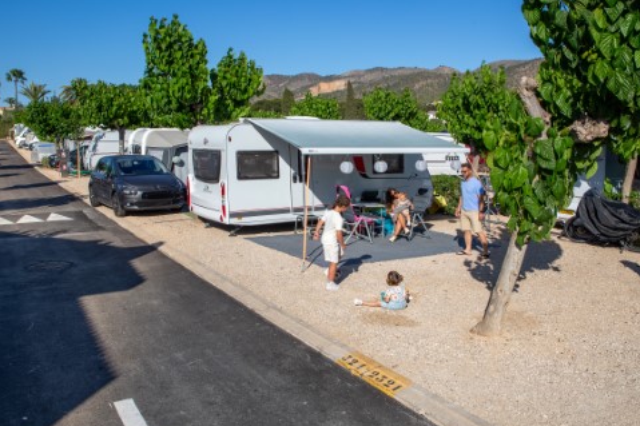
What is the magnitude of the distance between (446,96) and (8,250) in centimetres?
1607

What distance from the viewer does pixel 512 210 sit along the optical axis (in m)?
5.92

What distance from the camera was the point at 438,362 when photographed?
5913 mm

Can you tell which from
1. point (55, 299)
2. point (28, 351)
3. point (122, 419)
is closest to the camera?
point (122, 419)

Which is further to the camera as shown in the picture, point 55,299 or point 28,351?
point 55,299

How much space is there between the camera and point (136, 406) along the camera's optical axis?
5067mm

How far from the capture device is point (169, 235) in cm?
1311

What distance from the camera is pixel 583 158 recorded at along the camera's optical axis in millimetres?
6305

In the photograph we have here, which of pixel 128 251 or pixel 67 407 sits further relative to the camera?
pixel 128 251

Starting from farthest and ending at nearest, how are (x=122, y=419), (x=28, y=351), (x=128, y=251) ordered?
(x=128, y=251) > (x=28, y=351) > (x=122, y=419)

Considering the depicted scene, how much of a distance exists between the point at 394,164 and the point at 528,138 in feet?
28.0

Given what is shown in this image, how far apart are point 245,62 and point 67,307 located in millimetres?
10475

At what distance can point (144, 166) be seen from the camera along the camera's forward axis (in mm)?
17424

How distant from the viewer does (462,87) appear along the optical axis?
21.6m

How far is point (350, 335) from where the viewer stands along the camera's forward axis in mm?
6744

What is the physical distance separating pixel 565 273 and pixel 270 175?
6.39 metres

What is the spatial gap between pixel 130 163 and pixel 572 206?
11.8 meters

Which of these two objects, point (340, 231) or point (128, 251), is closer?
point (340, 231)

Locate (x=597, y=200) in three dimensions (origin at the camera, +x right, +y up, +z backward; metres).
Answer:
(5.30, 0.23, -11.36)

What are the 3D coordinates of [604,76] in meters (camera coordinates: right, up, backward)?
(2.58, 1.23, -5.40)

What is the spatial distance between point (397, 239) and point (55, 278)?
654 centimetres

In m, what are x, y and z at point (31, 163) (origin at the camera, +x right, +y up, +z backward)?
(-18.58, 3.18, -39.35)

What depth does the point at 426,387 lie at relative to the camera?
5348 mm
